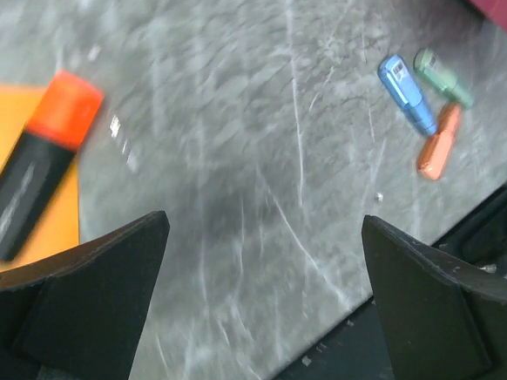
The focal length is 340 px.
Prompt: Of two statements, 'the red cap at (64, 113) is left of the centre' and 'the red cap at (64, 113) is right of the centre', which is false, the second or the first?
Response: the second

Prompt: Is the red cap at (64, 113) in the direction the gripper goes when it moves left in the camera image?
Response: yes

